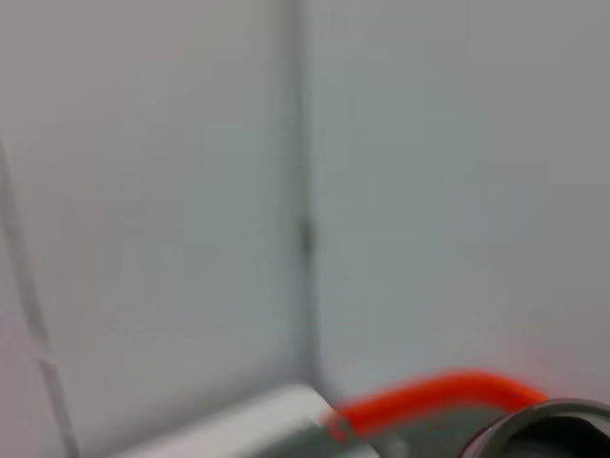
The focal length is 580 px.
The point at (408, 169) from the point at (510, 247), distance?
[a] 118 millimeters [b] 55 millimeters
a

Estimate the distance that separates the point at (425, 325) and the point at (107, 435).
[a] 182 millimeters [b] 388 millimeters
b

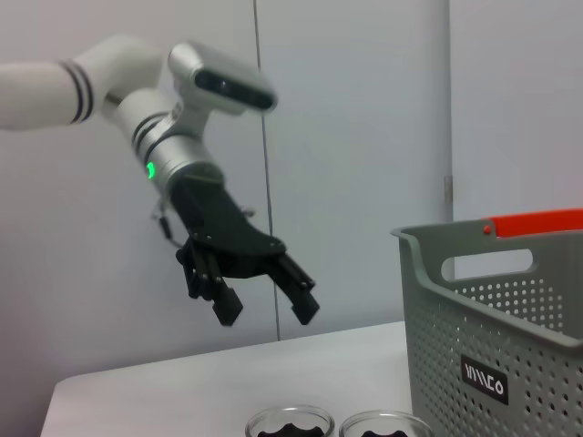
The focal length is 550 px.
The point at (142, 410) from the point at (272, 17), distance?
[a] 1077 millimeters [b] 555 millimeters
b

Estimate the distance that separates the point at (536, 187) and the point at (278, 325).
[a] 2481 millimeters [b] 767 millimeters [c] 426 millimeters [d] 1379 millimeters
c

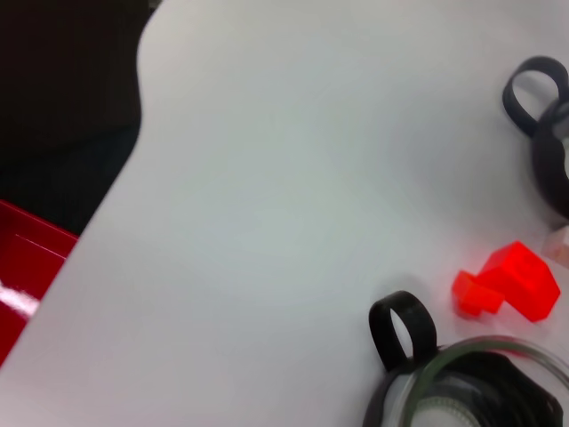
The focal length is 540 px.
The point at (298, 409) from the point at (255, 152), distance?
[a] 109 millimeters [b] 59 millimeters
a

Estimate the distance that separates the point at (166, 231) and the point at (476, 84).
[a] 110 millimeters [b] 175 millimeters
b

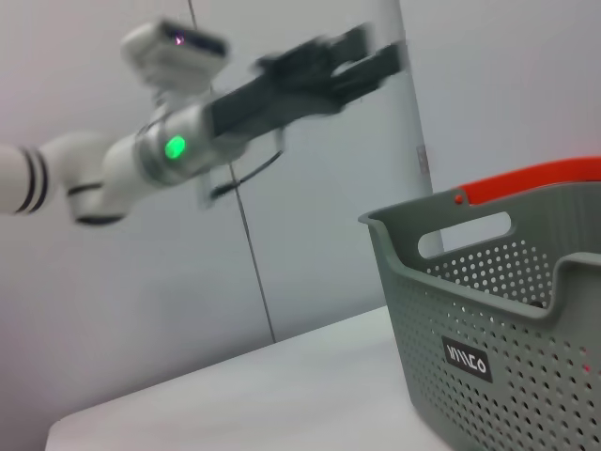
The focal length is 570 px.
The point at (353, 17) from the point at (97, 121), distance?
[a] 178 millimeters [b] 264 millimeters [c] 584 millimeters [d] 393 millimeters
d

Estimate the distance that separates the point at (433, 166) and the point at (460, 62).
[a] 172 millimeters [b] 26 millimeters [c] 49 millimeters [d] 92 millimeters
a

